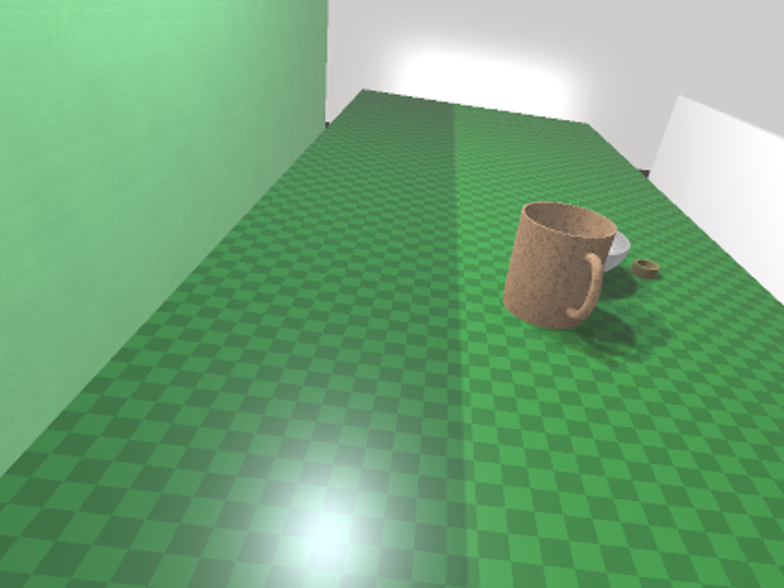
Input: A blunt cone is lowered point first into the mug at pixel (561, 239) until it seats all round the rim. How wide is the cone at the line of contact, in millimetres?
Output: 87
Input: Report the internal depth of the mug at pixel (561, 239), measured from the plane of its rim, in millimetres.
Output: 95
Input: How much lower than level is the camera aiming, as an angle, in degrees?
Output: 29
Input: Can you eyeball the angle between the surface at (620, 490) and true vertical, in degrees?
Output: 90
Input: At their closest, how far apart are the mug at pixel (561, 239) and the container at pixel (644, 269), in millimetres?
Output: 135
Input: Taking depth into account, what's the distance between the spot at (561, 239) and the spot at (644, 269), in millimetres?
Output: 234
